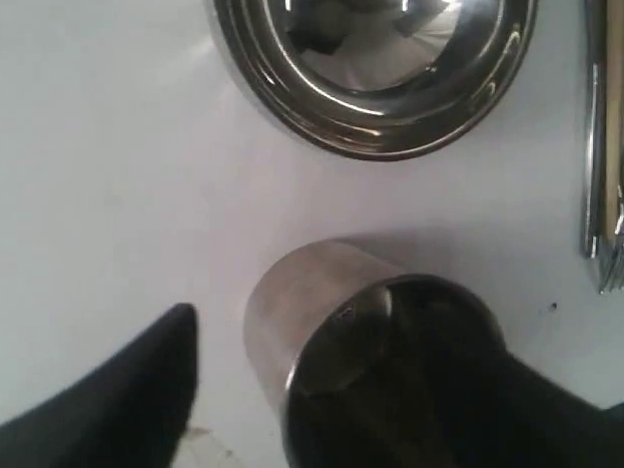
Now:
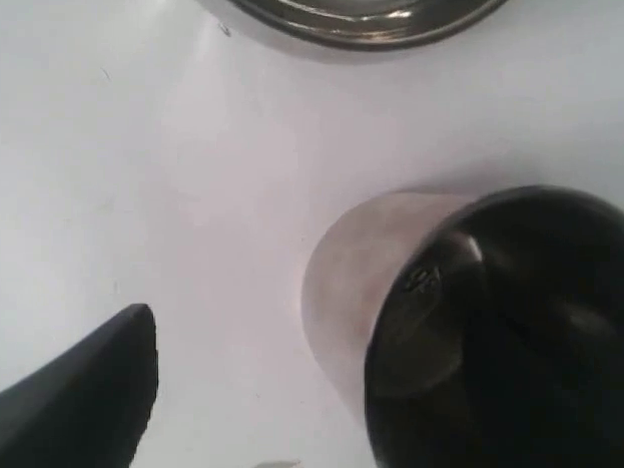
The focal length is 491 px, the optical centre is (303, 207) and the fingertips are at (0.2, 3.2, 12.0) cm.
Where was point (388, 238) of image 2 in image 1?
[329, 282]
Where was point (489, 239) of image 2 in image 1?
[400, 301]
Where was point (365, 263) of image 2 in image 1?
[306, 297]
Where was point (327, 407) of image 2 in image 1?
[249, 392]
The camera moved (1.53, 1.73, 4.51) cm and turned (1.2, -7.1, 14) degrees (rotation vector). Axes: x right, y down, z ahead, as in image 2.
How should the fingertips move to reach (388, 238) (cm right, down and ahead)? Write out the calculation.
Match in image 1: (329, 282)
Lens distortion: small
Without the rotation = (329, 282) rotated by (-1.2, 7.1, -14) degrees = (409, 278)
Shift in y = 278 - 238 = 40 px
Pixels from centre = 278 - 207 = 71 px
Depth = (focal length * move down - pixels from centre * move ahead) / shift = (491 * 1.73 - 71 * 4.51) / 40 = (849.43 - 320.21) / 40 = 529.22 / 40 = 13.2 cm
Right of the camera = (x - centre x) * depth / focal length = (388 - 303) * 13.2 / 491 = 2.3 cm
Down from the camera = (y - centre y) * depth / focal length = (238 - 207) * 13.2 / 491 = 0.8 cm
Offset = (right, down, depth) - fingertips = (2.3, 0.8, 13.2) - (0.2, 3.2, 12.0) = (2.1, -2.4, 1.2) cm
Between the fingers? no
